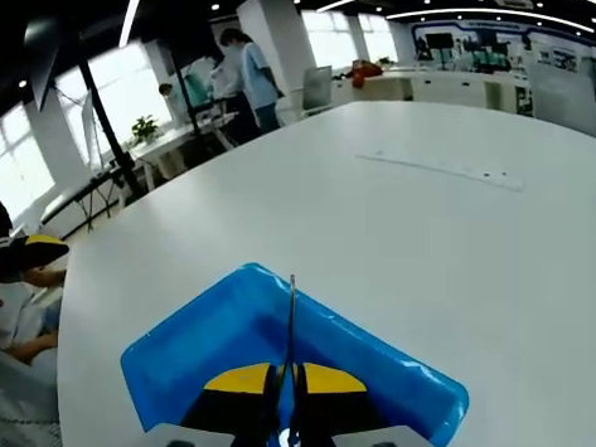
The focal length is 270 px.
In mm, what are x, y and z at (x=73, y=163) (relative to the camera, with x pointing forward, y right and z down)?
(2755, -3210, -930)

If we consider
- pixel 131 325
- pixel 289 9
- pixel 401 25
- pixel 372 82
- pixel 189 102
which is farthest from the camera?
pixel 401 25

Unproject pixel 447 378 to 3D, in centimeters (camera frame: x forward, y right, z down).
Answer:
(8.6, 6.5, 6.4)

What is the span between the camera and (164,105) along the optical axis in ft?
11.136

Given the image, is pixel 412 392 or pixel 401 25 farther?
pixel 401 25

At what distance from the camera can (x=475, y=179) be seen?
1.027 feet

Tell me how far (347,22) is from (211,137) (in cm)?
461.7

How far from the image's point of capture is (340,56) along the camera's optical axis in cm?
450.9

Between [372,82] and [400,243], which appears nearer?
[400,243]

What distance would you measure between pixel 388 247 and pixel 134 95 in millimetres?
4221

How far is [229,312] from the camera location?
0.182m

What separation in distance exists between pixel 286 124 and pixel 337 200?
83.05 inches

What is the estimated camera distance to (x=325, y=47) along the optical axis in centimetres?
425.5

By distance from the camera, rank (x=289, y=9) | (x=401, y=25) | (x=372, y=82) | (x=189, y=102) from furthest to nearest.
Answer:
(x=401, y=25) > (x=289, y=9) > (x=372, y=82) > (x=189, y=102)

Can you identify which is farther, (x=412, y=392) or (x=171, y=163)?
(x=171, y=163)

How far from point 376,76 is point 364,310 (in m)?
3.033

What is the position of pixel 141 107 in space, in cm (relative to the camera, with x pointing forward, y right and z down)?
(318.6, -228.4, -176.2)

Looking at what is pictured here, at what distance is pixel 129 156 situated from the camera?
2.427ft

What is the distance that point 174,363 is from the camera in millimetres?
156

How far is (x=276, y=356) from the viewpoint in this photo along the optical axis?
0.171m

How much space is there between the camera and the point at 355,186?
0.368m

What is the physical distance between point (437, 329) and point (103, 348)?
0.314 m

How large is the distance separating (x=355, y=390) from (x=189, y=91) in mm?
1890
